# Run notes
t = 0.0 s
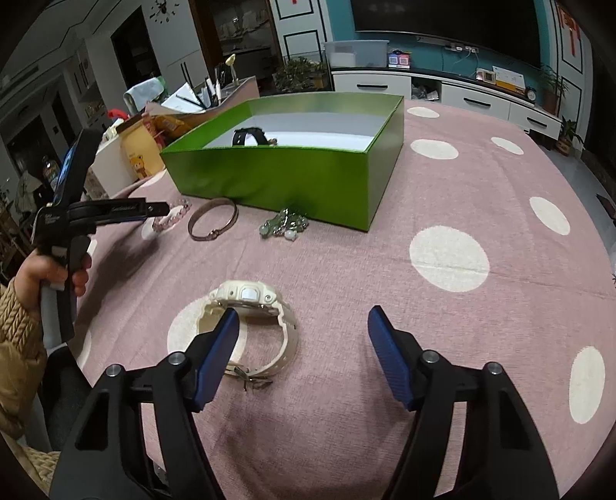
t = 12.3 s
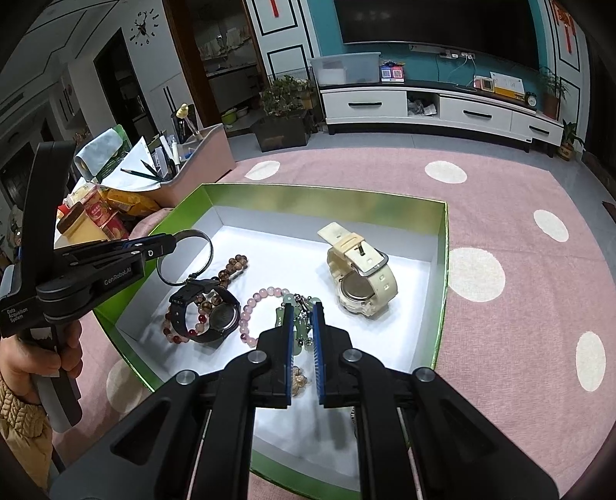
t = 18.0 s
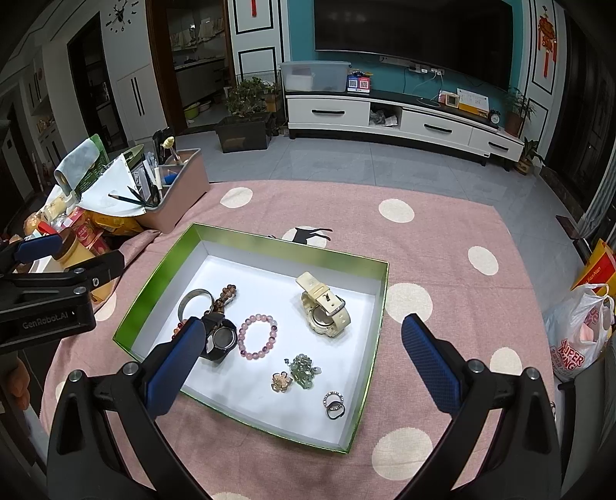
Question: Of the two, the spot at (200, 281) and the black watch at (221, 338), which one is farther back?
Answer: The spot at (200, 281)

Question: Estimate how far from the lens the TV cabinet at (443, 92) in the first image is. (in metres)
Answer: About 1.24 m

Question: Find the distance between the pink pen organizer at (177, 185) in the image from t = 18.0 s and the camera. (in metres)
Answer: About 0.40 m

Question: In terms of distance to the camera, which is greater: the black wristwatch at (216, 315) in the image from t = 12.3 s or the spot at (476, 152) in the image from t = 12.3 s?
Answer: The spot at (476, 152) in the image from t = 12.3 s

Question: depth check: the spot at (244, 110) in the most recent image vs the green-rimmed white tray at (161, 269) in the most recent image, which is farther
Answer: The spot at (244, 110) in the most recent image

